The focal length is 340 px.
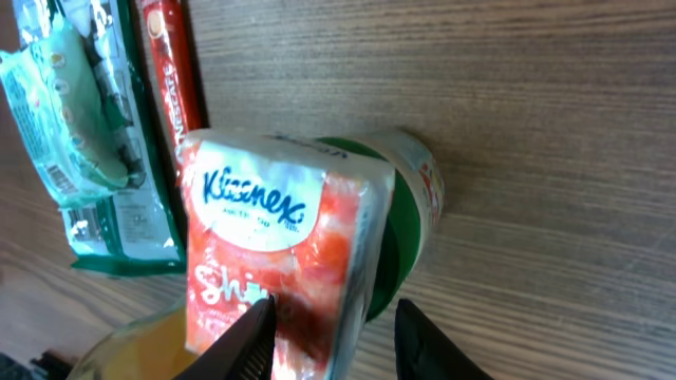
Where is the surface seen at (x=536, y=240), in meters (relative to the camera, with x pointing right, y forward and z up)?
(0.095, 0.161, -0.024)

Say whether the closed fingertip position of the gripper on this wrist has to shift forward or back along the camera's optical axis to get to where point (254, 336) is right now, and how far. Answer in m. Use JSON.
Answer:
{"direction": "back", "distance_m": 0.023}

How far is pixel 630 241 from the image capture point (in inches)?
5.70

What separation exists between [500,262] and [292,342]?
0.12 meters

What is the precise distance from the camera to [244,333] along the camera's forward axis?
0.235 feet

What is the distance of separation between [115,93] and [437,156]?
0.23 m

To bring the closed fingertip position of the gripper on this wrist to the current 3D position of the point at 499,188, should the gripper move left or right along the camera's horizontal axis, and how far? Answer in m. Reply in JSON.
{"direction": "right", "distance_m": 0.079}

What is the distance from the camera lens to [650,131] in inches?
5.25

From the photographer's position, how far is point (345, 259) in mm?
79

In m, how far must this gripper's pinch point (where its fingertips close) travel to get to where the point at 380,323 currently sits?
0.13

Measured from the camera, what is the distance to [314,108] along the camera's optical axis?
0.637 ft

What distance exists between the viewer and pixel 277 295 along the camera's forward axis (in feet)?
0.28

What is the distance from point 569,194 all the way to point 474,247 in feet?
0.16

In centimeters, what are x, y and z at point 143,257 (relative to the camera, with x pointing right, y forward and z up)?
(-16.1, 28.6, -5.7)

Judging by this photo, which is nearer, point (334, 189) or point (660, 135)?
point (334, 189)

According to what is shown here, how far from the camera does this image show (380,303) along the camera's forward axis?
0.10 m

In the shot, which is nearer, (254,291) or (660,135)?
(254,291)

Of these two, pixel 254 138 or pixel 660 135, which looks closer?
pixel 254 138

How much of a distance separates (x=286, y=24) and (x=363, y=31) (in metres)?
0.05

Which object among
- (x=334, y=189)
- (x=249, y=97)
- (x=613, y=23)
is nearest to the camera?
(x=334, y=189)

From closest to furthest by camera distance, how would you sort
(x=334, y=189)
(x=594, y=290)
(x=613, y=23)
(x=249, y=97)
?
(x=334, y=189)
(x=613, y=23)
(x=594, y=290)
(x=249, y=97)

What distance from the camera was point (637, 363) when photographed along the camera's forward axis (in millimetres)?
155

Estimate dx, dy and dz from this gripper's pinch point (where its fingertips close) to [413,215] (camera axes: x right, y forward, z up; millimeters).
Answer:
(27, 21, 26)

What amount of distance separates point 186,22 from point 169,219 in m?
0.14

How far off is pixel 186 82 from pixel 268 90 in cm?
5.9

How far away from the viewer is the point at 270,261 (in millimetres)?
85

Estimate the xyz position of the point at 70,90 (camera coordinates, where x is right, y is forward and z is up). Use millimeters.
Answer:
(-181, 232, 68)
